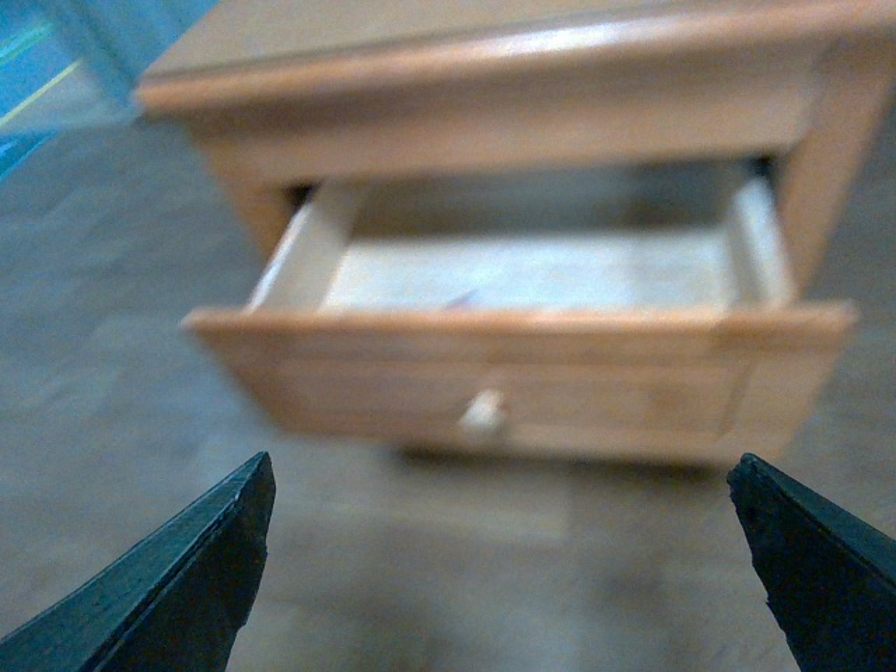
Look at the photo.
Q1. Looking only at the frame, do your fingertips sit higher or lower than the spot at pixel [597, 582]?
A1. higher

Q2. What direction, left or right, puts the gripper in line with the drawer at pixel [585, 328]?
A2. right

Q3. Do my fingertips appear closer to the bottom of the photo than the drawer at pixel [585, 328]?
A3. yes

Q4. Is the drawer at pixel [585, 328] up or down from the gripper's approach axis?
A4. down

